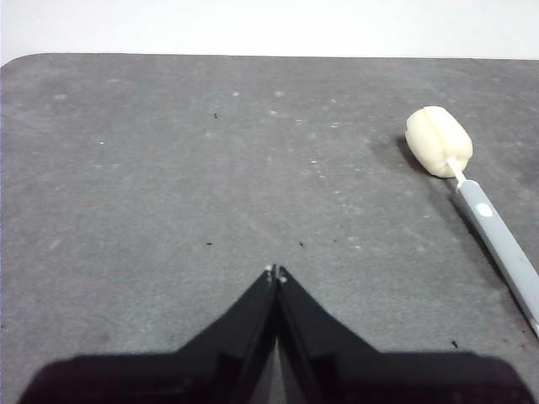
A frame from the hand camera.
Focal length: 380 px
<question>left or right to line up w/ the brush @ (472, 197)?</question>
<answer>right</answer>
